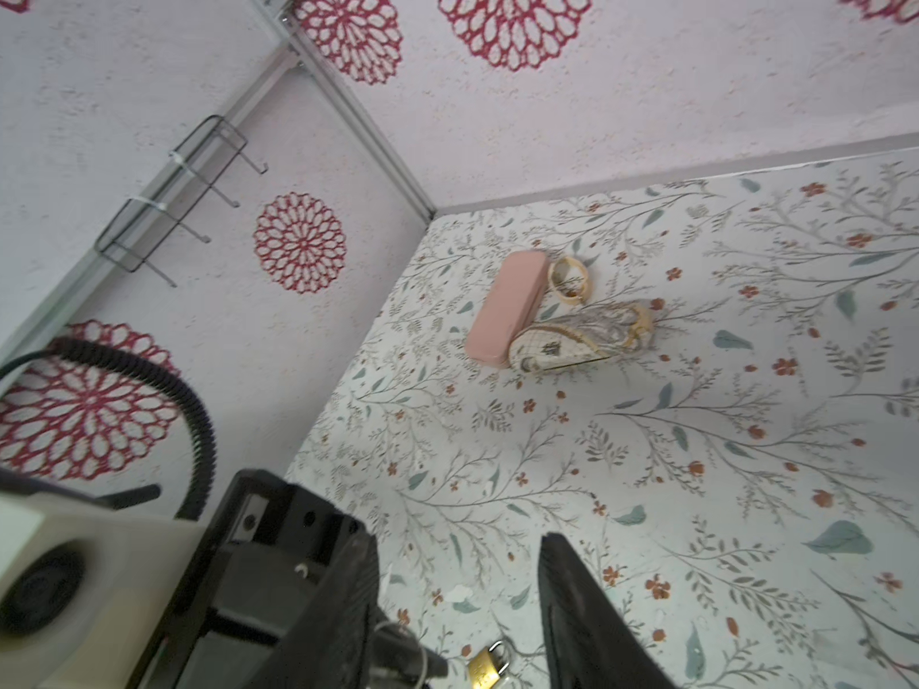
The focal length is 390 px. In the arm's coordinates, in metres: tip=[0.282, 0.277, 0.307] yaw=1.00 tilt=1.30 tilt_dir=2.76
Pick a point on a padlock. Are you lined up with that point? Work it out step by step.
Padlock: pixel (487, 661)
Spot straight below the gripper: (695, 667)
Offset right in the picture ~ -0.159 m
Offset up in the picture ~ 0.012 m
Picture right, in the arm's axes = (cos(yaw), sin(yaw)) = (cos(1.00), sin(1.00)) = (0.540, 0.841)
Picture up, in the arm's axes = (-sin(yaw), cos(yaw)) = (-0.841, 0.540)
Move = offset right * picture right + offset up * picture up = -0.159 * (0.540, 0.841) + 0.012 * (-0.841, 0.540) = (-0.096, -0.127) m
Target = tip + move = (0.282, 0.277) + (-0.096, -0.127) = (0.186, 0.150) m
Length of the move = sqrt((-0.096)**2 + (-0.127)**2) = 0.159 m
Lined up (within 0.02 m)? 0.159 >= 0.02, so no
